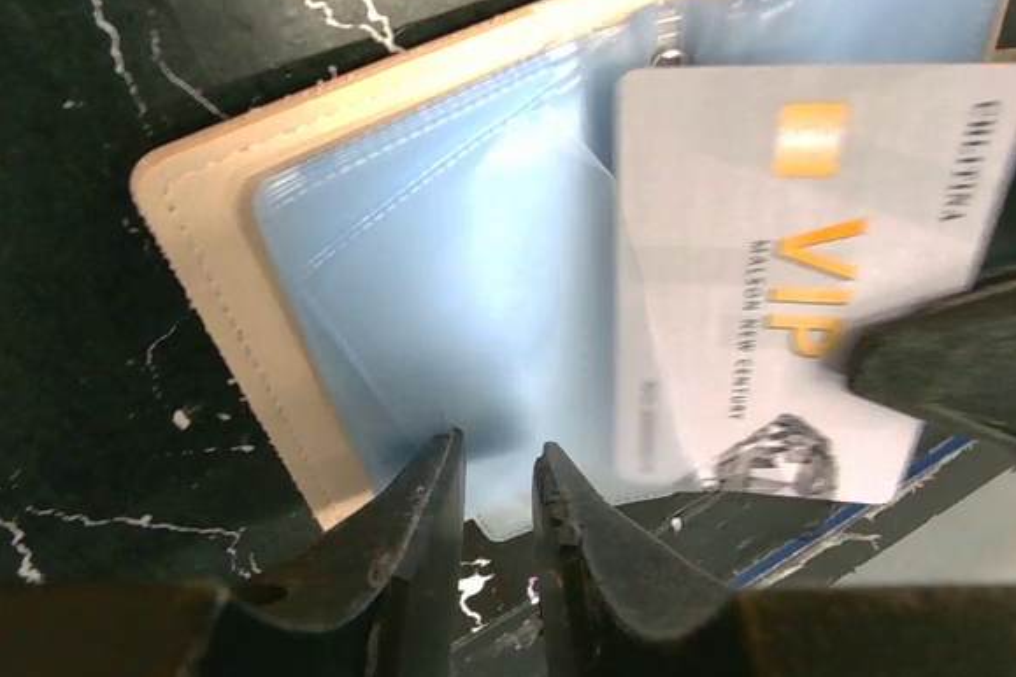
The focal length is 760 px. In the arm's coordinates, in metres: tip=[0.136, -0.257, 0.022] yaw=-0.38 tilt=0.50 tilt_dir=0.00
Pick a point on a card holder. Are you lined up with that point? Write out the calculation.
Card holder: at (422, 318)
Spot straight below the gripper: (490, 444)
Gap right in the picture ≈ -0.011 m
Gap up in the picture ≈ 0.034 m
Picture right, in the arm's axes = (cos(yaw), sin(yaw)) = (cos(-0.38), sin(-0.38)) = (0.929, -0.371)
Picture up, in the arm's axes = (-sin(yaw), cos(yaw)) = (0.371, 0.929)
Move = gap right × picture right + gap up × picture up = -0.011 × (0.929, -0.371) + 0.034 × (0.371, 0.929) = (0.002, 0.036) m
Goal = tip + move = (0.136, -0.257) + (0.002, 0.036) = (0.138, -0.221) m
Length of the move = √(0.002² + 0.036²) = 0.036 m
Lined up (within 0.02 m)? 0.036 ≥ 0.02, so no
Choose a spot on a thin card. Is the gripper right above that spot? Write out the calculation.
Thin card: at (815, 174)
Spot straight below the gripper: (490, 444)
Gap right in the picture ≈ 0.042 m
Gap up in the picture ≈ 0.060 m
Picture right, in the arm's axes = (cos(yaw), sin(yaw)) = (cos(-0.38), sin(-0.38)) = (0.929, -0.371)
Picture up, in the arm's axes = (-sin(yaw), cos(yaw)) = (0.371, 0.929)
Move = gap right × picture right + gap up × picture up = 0.042 × (0.929, -0.371) + 0.060 × (0.371, 0.929) = (0.061, 0.040) m
Goal = tip + move = (0.136, -0.257) + (0.061, 0.040) = (0.197, -0.217) m
Length of the move = √(0.061² + 0.040²) = 0.073 m
Lined up (within 0.02 m)? 0.073 ≥ 0.02, so no
